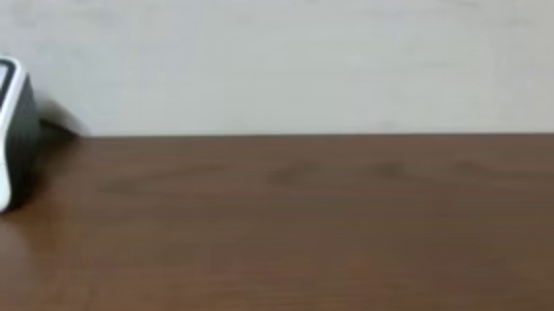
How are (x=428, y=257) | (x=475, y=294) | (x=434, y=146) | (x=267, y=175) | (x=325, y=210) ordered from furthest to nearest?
(x=434, y=146), (x=267, y=175), (x=325, y=210), (x=428, y=257), (x=475, y=294)

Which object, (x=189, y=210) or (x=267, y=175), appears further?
(x=267, y=175)

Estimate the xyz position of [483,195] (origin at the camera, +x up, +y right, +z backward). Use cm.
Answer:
(-3.2, 16.5, -49.0)

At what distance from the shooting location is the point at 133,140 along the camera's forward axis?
0.606 metres

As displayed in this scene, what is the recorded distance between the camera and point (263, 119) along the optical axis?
602 millimetres

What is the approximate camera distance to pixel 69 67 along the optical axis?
0.591m

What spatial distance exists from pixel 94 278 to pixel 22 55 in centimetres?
26.5

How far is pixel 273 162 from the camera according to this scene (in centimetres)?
55.8

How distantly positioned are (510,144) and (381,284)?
259mm

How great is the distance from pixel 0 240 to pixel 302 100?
278 mm

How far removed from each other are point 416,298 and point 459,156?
21.4cm

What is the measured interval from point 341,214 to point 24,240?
22.5cm

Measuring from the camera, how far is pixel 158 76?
23.23 inches

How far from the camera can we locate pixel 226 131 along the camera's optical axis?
0.608 metres

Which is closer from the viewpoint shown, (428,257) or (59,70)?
(428,257)

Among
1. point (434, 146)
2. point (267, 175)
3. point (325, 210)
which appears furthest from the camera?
point (434, 146)

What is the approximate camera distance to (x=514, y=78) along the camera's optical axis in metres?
0.574

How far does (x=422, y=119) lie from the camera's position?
0.594 meters

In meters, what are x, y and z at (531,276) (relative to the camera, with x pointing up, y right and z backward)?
(-0.078, 0.165, -0.389)

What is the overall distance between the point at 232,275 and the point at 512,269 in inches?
7.25

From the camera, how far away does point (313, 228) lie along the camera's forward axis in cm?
45.6

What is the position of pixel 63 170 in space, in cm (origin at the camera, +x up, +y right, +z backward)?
(-1.4, -18.0, -55.8)
